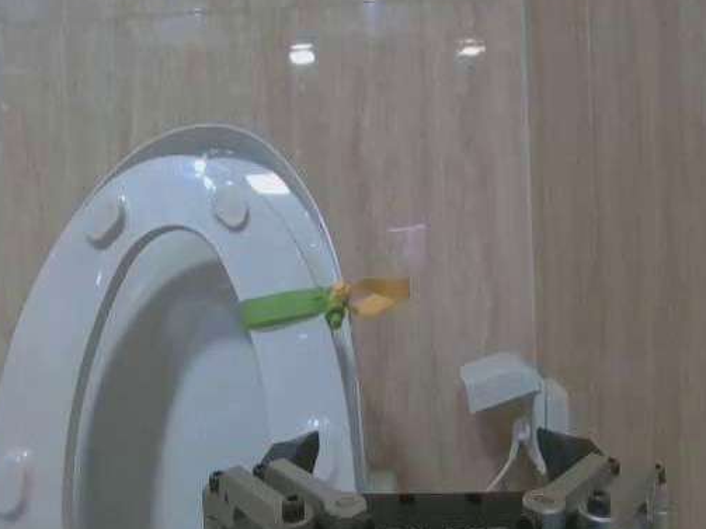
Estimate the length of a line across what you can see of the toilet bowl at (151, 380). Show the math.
Physical size ≈ 34.7 cm
Edge pixels: (2, 380), (355, 380)
Size in pixels = 355 − 2 = 353 px
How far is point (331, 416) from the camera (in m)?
0.43
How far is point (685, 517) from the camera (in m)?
0.44
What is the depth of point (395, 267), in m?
0.74
